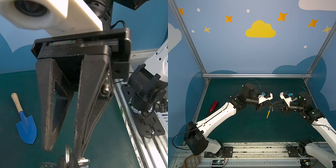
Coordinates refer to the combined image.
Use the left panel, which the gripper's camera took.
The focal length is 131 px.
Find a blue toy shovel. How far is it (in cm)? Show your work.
Location: (26, 128)
Edge pixels: (14, 92), (32, 143)
Span in pixels = sqrt((32 - 14)**2 + (143 - 92)**2) = 54 px
Real span ~ 19.7 cm
Depth = focal length * real span / span in pixels = 131 * 19.7 / 54 = 47.8 cm
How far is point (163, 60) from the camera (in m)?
0.32
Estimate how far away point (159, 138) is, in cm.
38.6
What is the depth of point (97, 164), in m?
0.36
